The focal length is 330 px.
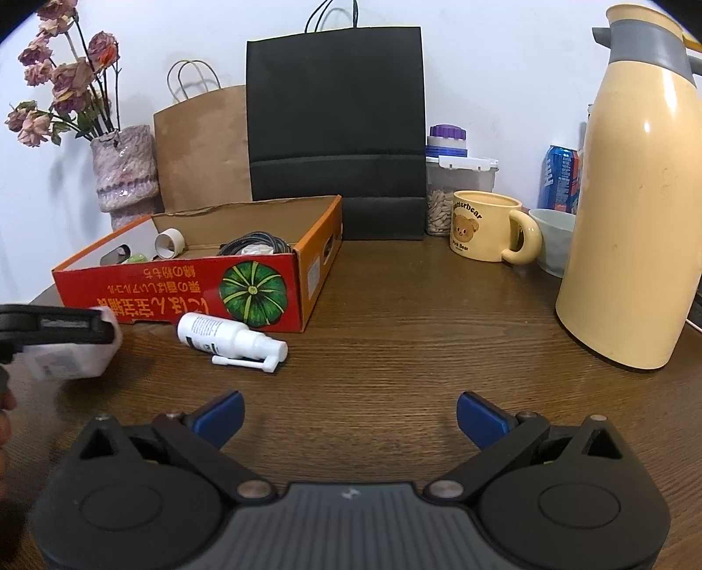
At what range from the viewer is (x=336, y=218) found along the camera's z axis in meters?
0.376

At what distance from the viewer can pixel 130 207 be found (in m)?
0.472

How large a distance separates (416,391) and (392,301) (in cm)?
12.1

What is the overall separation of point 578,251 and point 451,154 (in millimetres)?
256

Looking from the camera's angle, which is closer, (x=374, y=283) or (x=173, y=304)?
(x=173, y=304)

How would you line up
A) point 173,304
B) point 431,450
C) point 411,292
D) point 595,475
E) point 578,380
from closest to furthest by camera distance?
1. point 595,475
2. point 431,450
3. point 578,380
4. point 173,304
5. point 411,292

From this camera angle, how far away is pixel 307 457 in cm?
16.7

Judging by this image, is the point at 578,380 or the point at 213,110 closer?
the point at 578,380

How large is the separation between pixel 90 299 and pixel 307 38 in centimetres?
44.0

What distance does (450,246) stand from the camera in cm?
43.6

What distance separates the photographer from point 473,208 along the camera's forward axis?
1.207 feet

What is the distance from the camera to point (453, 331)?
0.264 m

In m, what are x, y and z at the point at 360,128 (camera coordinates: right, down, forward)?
(0.011, -0.258, 0.395)

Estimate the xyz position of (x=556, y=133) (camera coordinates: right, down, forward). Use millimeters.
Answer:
(384, -345, 452)

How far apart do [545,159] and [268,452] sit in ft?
2.068

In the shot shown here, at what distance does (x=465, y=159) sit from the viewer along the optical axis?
40.4 centimetres

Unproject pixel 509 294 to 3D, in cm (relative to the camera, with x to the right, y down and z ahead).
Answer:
(16.5, -2.3, 31.5)

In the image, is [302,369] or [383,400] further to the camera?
[302,369]

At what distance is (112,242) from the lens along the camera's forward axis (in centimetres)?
37.1

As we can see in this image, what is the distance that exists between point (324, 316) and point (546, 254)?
27.9cm

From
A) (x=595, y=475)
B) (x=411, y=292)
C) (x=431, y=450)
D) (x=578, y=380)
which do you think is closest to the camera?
(x=595, y=475)

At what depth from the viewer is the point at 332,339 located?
10.33 inches

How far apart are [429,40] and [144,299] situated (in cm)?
57.6
